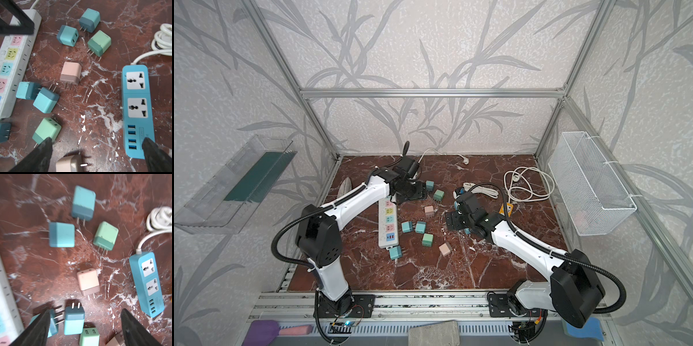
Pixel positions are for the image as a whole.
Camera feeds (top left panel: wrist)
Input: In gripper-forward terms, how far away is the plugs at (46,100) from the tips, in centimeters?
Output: 12.2 cm
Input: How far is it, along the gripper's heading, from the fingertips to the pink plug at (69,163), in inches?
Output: 1.6 in
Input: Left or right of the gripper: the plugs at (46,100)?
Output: Left
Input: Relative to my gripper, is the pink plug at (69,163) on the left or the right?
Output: Left
